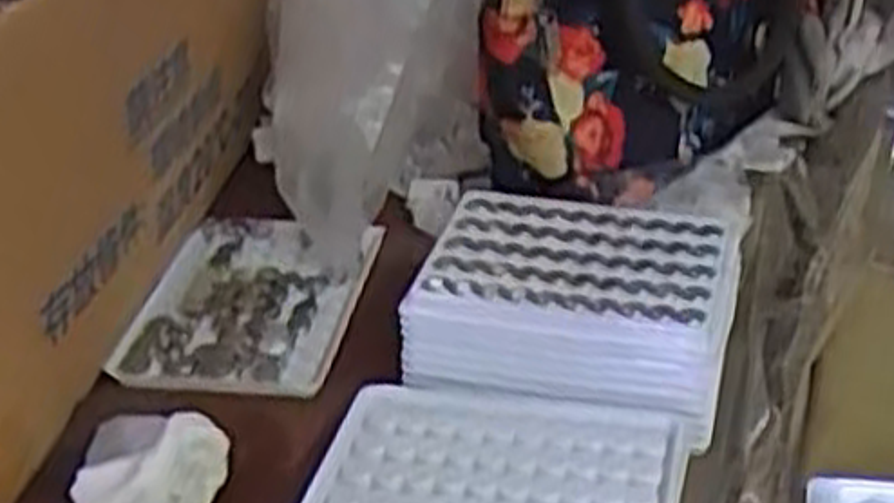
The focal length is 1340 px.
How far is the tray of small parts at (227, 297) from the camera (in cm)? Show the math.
Edge pixels: (104, 372), (383, 227)
Physical size ≈ 14.2 cm
Apparent size = sqrt((383 - 104)^2 + (372 - 227)^2) = 314 px
Depth = focal length * physical size / apparent size = 1340 * 14.2 / 314 = 60.6 cm
